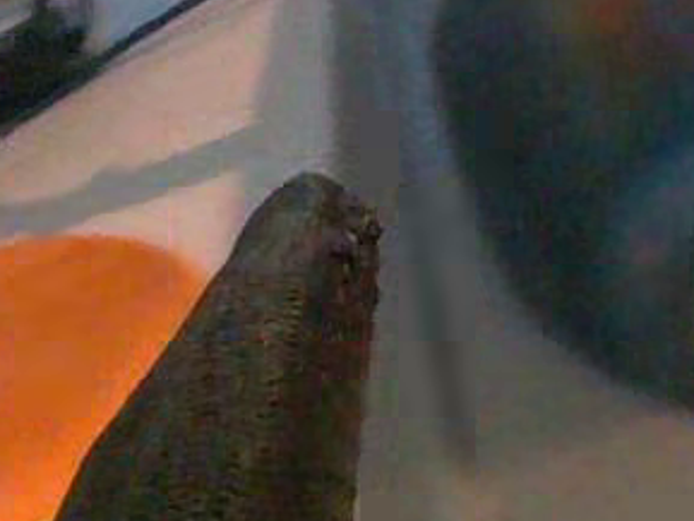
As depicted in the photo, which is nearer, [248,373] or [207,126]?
[248,373]

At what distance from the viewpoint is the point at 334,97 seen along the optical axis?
0.34m

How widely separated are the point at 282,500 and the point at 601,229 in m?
0.38

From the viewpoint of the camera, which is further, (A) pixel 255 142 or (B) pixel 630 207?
(B) pixel 630 207

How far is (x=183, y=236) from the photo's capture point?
1.007ft

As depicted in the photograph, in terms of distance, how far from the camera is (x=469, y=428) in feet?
0.60

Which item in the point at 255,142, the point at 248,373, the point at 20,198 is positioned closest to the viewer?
the point at 248,373

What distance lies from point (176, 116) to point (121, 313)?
0.506 feet

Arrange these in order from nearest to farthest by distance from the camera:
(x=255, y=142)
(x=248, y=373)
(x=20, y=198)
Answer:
(x=248, y=373), (x=255, y=142), (x=20, y=198)

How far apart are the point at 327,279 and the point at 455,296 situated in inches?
5.42

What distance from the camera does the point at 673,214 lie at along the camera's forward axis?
43.4cm

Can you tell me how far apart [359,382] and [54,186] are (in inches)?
13.05

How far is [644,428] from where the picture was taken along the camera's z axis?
16.4 centimetres

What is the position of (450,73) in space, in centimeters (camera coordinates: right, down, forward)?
(3.7, -6.8, 34.5)

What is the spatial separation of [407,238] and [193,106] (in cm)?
17.4

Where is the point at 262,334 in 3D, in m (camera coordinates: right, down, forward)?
(-0.006, 0.006, 0.076)

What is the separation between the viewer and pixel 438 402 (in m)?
0.19

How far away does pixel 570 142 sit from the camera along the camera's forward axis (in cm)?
41.2

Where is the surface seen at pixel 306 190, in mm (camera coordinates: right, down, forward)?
(-4, -7, 98)

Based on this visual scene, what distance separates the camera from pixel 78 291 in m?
0.27

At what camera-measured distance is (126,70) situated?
0.47 metres

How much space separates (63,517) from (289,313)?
0.84 inches

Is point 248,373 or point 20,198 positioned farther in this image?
point 20,198
